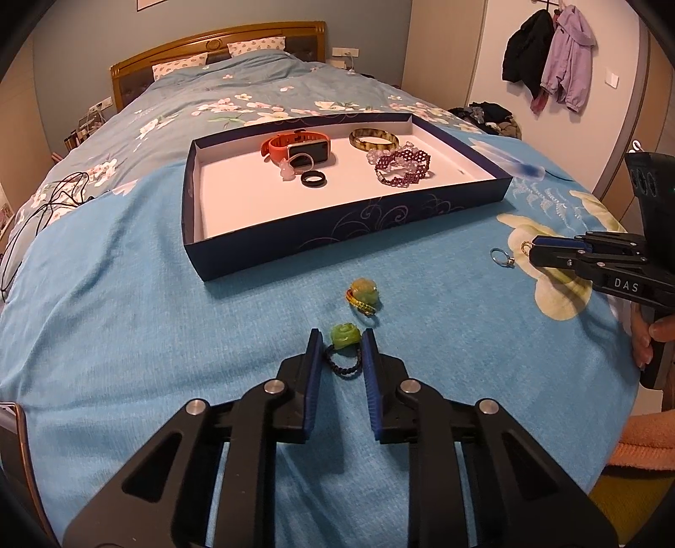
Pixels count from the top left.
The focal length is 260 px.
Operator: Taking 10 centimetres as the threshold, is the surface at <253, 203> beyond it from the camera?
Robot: Yes.
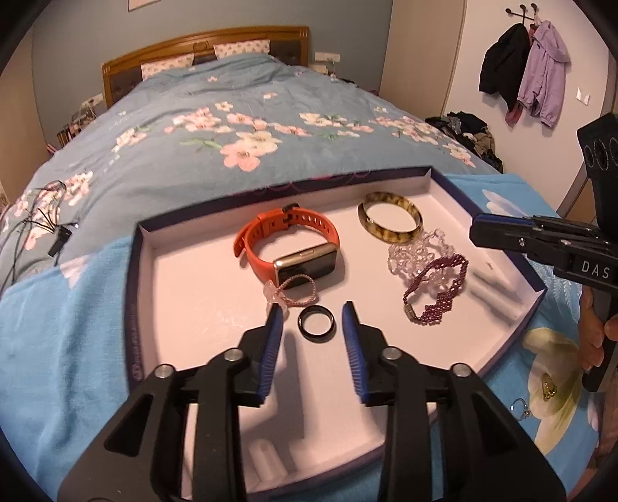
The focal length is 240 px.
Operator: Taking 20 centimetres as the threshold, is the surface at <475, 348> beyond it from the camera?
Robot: No.
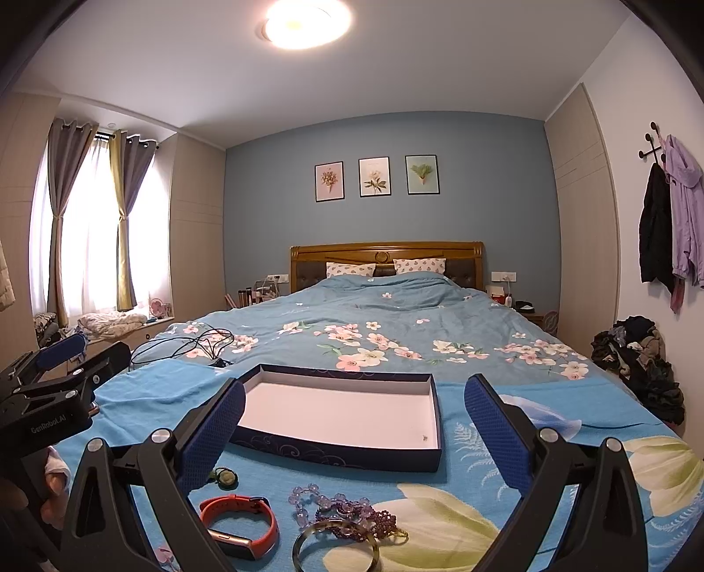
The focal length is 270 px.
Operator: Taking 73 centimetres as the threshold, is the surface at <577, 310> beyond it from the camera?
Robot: Yes.
